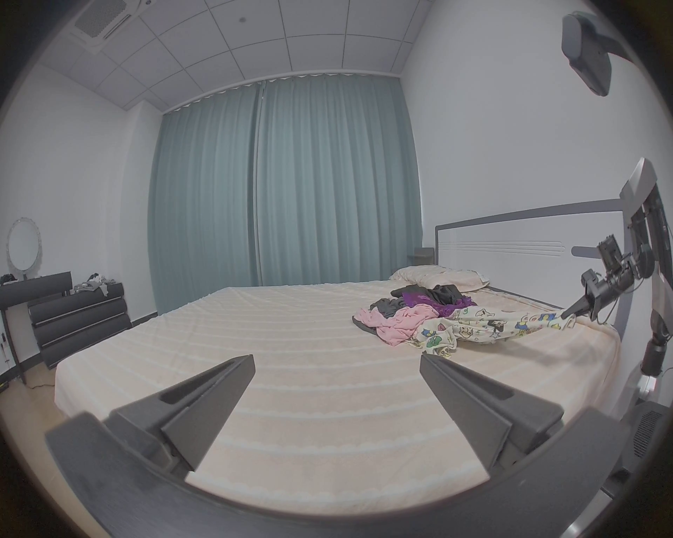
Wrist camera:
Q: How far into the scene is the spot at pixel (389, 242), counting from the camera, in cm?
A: 184
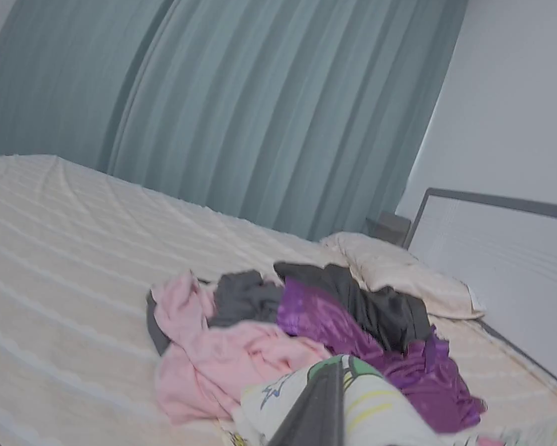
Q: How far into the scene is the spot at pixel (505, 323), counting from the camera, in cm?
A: 53
